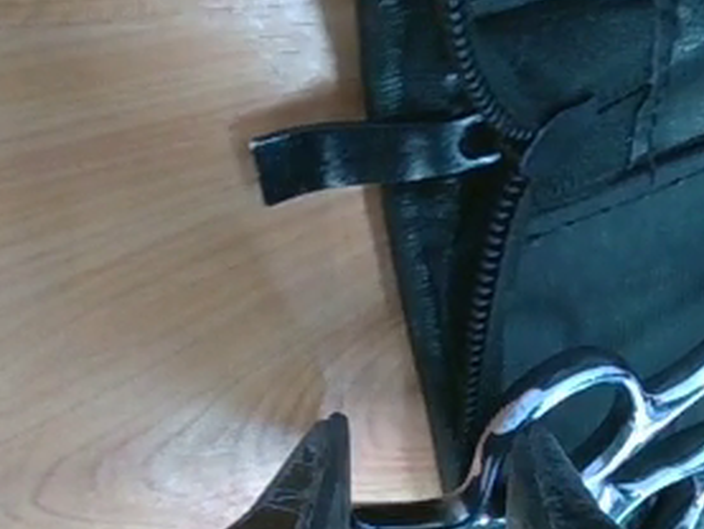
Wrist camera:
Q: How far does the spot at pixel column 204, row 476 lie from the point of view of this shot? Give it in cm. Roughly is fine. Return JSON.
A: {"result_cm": 15}
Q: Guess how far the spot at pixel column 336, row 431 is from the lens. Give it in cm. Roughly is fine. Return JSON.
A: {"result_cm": 14}
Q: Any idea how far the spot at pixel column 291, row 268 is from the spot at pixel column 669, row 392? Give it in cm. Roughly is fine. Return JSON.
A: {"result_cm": 7}
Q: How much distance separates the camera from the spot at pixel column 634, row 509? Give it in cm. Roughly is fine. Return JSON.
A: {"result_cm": 18}
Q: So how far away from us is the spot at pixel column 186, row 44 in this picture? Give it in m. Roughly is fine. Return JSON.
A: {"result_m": 0.12}
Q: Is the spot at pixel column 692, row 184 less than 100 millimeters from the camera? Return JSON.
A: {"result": false}
